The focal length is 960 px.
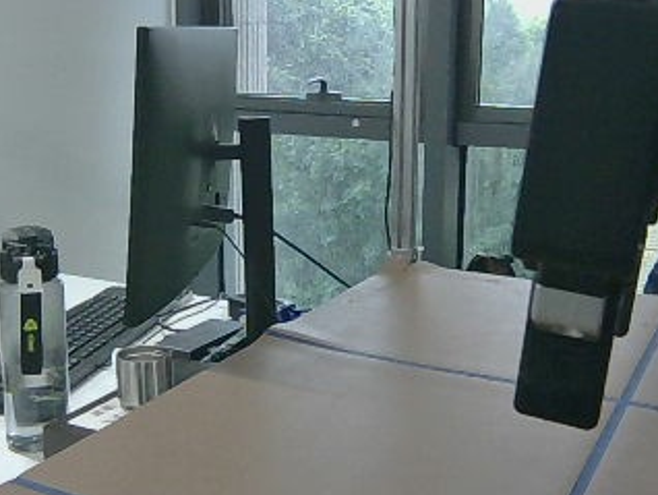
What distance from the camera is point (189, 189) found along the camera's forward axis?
116.6cm

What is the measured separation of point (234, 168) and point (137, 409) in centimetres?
51.1

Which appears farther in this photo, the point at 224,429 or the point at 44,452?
the point at 44,452

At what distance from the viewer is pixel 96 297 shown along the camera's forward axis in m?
1.553

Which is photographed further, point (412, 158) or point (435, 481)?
point (412, 158)

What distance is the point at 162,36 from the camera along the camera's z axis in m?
1.018

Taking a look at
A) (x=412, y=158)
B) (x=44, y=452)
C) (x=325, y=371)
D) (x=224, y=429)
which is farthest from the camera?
(x=412, y=158)

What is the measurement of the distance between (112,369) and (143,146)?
1.170 ft

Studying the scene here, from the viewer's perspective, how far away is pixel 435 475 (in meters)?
0.780

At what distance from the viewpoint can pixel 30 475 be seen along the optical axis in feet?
2.520

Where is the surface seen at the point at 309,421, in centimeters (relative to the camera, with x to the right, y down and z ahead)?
(-1.8, 15.8, 87.9)

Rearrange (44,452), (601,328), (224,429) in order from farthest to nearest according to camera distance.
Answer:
(44,452), (224,429), (601,328)

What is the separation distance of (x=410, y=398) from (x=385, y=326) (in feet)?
0.737

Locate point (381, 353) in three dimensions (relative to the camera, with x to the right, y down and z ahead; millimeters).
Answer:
(58, 116, 1064)

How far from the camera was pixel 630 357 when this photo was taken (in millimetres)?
1060

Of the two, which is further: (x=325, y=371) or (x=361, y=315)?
(x=361, y=315)

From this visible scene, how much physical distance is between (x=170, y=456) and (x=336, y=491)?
0.148 metres

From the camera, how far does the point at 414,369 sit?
1.015m

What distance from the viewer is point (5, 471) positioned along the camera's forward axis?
99.2 centimetres

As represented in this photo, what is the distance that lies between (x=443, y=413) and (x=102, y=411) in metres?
0.350

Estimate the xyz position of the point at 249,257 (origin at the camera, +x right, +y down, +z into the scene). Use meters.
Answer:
(-0.106, 0.014, 1.272)

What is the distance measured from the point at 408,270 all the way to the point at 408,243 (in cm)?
4.0

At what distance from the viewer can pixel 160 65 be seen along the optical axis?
1.017m
